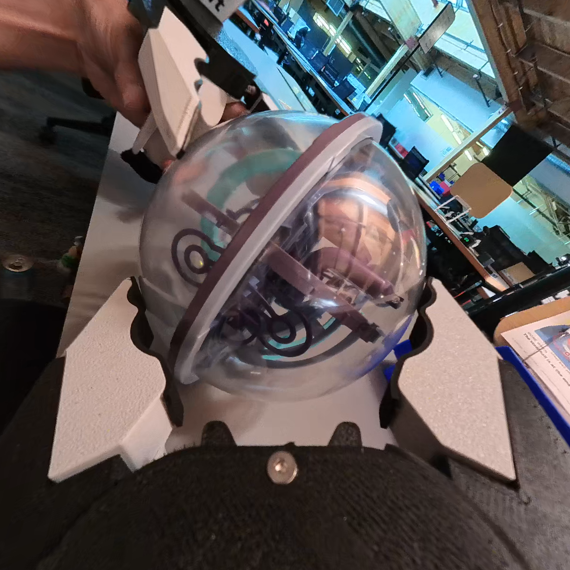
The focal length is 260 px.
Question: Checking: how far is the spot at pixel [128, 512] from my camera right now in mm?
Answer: 43

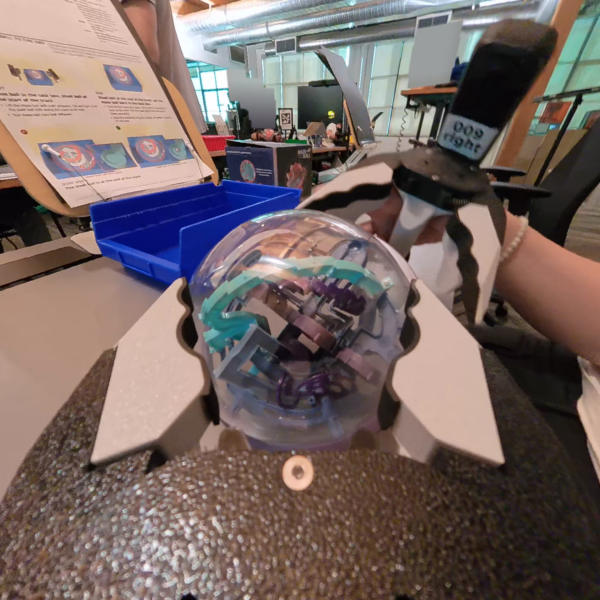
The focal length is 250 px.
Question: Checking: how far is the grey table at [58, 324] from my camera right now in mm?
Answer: 306

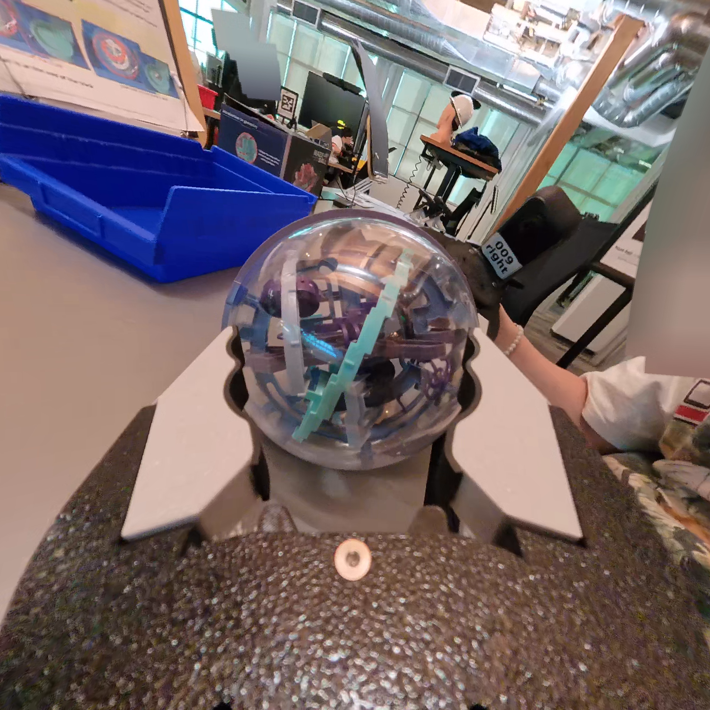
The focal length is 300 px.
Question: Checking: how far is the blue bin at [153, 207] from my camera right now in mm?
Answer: 465

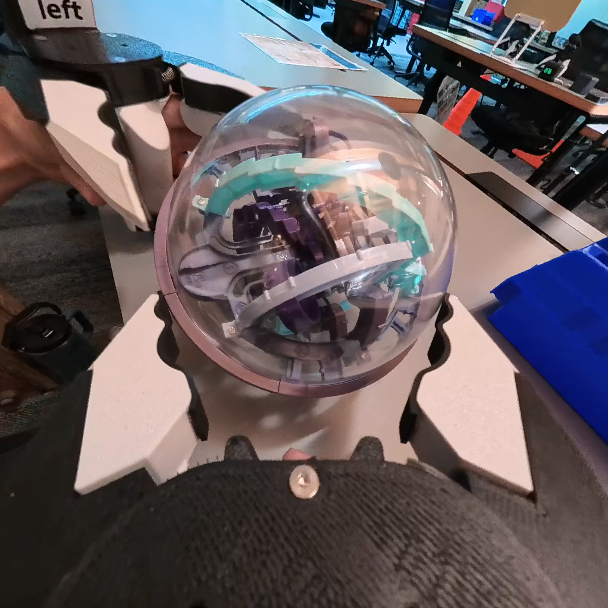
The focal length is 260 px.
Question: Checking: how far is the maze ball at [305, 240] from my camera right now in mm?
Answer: 101

